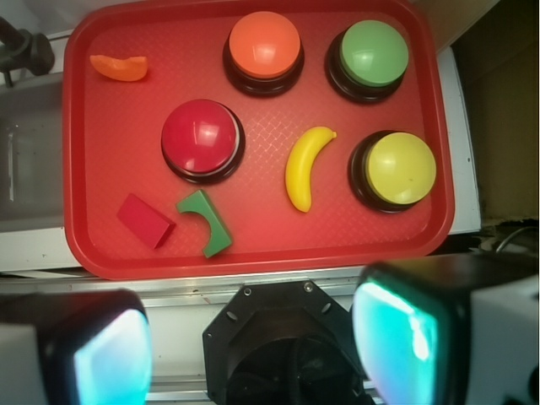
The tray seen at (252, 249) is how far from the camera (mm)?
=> 294
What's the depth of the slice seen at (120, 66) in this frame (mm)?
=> 285
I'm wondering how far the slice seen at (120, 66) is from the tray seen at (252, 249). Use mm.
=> 240
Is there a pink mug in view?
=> No, there's no pink mug.
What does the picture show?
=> A red tray holds four colored dome buttons, a yellow toy banana, a small orange piece, and red and green blocks, with a gripper at the bottom edge.
